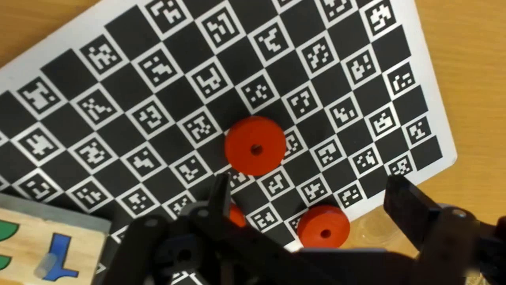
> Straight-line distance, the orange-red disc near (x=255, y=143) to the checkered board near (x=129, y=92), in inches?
Roughly 3.0 in
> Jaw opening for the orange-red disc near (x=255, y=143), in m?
Roughly 0.036 m
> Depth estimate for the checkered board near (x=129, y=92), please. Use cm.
Roughly 15.9 cm
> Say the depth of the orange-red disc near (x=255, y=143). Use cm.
Roughly 17.0 cm
